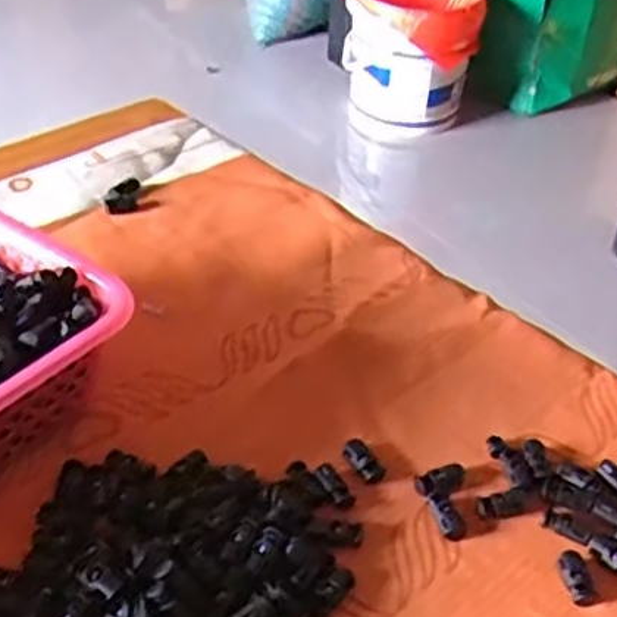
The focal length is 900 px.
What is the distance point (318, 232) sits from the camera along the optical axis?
26.05 inches

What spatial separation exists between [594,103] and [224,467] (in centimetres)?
163.4

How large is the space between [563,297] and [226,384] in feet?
4.532

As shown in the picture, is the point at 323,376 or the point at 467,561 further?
the point at 323,376

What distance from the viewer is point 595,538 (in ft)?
1.498

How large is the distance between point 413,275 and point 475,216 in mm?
1229

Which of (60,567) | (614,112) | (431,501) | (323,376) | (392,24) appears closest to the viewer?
(60,567)

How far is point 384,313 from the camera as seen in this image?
0.591 meters

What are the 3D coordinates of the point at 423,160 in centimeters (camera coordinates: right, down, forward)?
(23.3, -29.7, 180.0)

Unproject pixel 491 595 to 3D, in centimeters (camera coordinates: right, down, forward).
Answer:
(9.1, 14.3, 43.8)

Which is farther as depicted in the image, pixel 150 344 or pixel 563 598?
pixel 150 344

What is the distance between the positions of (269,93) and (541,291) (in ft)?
2.291

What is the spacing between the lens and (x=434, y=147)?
1784 millimetres

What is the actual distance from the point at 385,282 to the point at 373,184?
1.255m

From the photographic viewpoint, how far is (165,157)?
2.446 feet

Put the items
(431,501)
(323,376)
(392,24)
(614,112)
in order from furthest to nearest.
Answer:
(614,112), (392,24), (323,376), (431,501)

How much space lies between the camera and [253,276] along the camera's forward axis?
2.040 ft

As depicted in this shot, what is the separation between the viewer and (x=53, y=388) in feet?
1.556

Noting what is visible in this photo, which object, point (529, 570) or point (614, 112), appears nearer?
point (529, 570)

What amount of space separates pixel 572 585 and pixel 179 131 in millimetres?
501

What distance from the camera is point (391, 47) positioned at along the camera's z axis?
1643 mm

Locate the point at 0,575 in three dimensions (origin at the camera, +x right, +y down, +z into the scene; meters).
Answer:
(-0.145, 0.126, 0.427)

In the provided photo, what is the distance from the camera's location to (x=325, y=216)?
681 millimetres
